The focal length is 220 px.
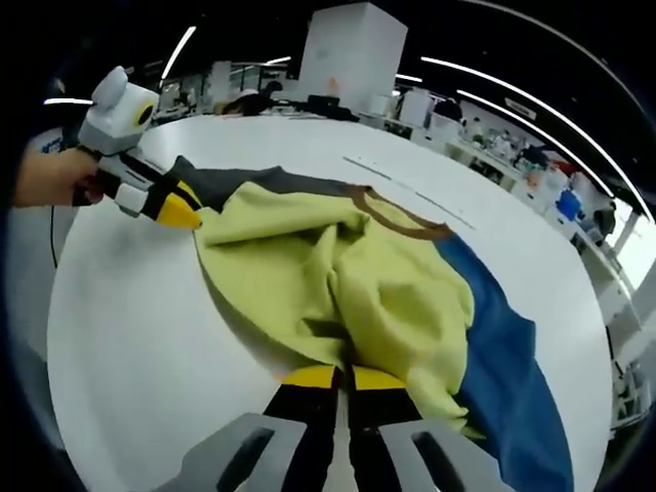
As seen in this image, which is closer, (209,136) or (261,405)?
(261,405)

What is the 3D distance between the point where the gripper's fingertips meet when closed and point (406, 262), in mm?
104

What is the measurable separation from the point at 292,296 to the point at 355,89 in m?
3.058

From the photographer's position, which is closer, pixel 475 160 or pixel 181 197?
pixel 181 197

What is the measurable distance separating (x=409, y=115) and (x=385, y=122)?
60.8 cm

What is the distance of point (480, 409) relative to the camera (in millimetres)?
95

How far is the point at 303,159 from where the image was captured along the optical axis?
0.383 metres

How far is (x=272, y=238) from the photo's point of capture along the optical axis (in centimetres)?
18.5

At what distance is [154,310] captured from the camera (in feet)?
0.389

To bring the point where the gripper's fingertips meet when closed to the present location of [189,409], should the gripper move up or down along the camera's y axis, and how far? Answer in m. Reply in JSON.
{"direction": "down", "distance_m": 0.028}

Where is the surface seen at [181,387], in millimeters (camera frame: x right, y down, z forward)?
(-94, 74, 89)

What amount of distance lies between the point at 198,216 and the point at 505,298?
34.0cm

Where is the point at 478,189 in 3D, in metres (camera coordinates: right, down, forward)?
(0.400, -0.218, 0.507)

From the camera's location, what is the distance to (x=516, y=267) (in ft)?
0.812

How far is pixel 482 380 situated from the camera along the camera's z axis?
0.113 meters

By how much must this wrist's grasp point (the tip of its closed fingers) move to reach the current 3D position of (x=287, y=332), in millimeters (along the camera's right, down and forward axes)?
(-43, -13, 1)

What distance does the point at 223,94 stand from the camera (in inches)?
136.67

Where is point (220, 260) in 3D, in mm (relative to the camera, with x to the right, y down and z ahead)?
(-99, -3, 163)

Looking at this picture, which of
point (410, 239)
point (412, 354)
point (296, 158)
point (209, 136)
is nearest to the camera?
point (412, 354)

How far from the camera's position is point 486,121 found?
12.322ft

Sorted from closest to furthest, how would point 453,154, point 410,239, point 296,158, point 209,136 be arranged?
point 410,239
point 296,158
point 209,136
point 453,154

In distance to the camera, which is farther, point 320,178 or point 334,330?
point 320,178

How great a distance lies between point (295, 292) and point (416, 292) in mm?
84

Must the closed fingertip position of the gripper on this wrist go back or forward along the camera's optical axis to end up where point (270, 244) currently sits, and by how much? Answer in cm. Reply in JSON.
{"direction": "forward", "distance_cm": 5.4}

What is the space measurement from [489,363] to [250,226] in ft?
0.741

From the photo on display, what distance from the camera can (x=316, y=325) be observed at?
0.130 meters

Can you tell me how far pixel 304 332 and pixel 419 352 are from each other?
6.9cm
